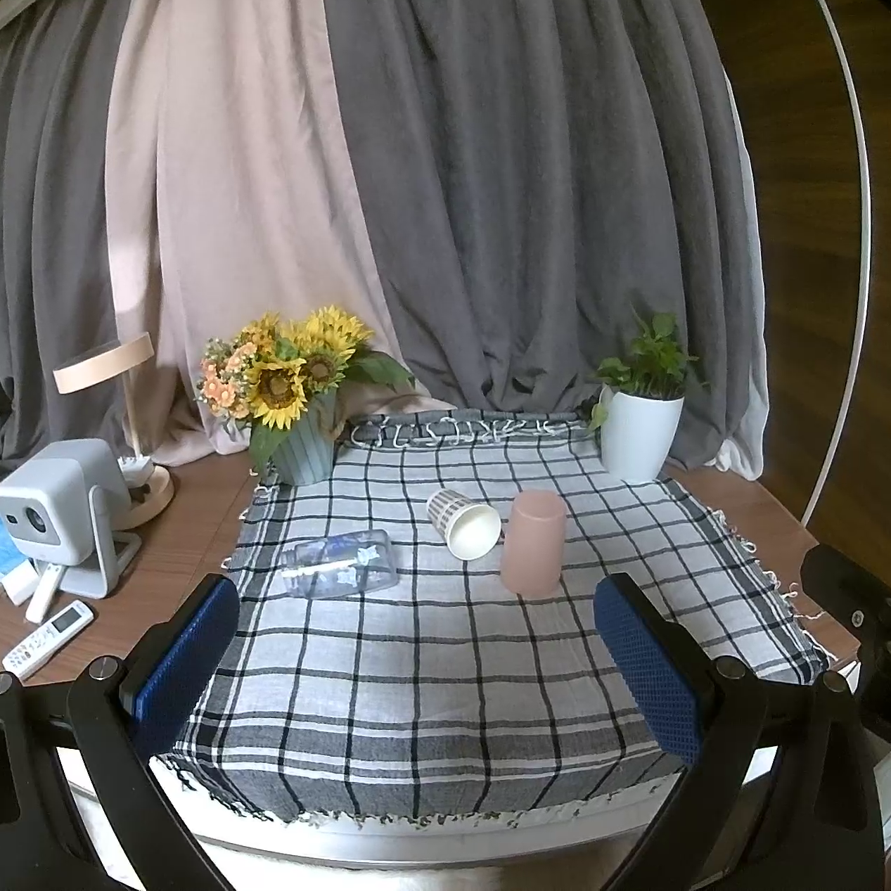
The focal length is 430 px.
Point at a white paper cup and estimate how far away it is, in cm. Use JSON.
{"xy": [465, 524], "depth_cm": 51.1}
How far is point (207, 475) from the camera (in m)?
0.745
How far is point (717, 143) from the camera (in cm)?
41.6
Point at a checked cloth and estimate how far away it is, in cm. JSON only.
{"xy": [442, 692], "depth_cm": 35.6}
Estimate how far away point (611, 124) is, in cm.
49.6
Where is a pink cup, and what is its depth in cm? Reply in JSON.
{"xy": [536, 530], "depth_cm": 42.6}
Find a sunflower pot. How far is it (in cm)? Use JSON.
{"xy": [306, 454], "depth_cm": 66.5}
